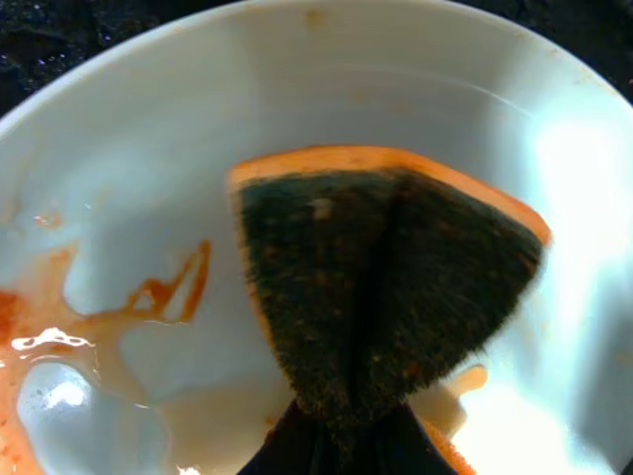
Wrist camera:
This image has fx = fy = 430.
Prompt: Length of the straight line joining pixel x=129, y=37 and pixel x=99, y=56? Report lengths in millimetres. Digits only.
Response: 7

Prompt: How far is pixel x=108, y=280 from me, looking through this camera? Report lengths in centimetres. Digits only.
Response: 9.2

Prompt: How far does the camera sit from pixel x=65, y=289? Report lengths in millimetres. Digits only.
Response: 90

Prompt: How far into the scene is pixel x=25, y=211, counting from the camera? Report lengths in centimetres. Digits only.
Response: 8.6

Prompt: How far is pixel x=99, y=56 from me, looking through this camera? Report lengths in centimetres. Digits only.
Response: 8.3

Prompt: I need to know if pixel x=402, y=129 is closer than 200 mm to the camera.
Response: Yes.

